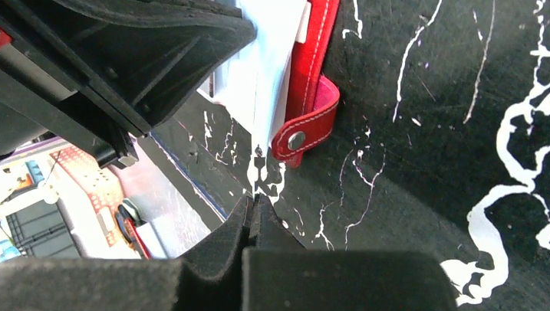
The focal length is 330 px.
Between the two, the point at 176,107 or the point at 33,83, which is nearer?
the point at 33,83

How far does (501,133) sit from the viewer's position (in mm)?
115

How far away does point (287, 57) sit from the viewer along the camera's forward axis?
6.54 inches

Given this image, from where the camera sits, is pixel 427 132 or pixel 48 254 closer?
pixel 427 132

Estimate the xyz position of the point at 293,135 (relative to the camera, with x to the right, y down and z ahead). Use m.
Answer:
(0.008, -0.009, 0.145)

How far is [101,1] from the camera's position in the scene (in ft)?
0.403

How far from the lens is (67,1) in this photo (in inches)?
4.34

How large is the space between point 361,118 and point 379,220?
56 millimetres

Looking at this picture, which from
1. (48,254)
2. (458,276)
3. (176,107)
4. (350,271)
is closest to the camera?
(350,271)

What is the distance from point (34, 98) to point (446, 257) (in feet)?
0.596

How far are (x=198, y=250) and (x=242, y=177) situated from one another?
0.196 meters

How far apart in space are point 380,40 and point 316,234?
136 millimetres

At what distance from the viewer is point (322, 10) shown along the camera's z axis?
0.149 meters

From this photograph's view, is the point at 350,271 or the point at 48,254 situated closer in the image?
the point at 350,271

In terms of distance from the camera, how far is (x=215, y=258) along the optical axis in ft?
0.250

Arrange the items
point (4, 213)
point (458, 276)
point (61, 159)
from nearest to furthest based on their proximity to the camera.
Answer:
point (458, 276) → point (61, 159) → point (4, 213)

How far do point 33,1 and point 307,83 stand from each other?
0.115 meters

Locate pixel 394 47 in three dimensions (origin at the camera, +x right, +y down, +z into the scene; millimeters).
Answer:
(48, -43, 133)

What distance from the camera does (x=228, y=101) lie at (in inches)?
8.81

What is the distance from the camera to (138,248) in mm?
729

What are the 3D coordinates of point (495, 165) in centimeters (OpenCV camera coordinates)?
(8.0, 0.3, 12.0)

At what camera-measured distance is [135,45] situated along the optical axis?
0.486 ft

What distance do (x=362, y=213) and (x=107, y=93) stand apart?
0.459 feet
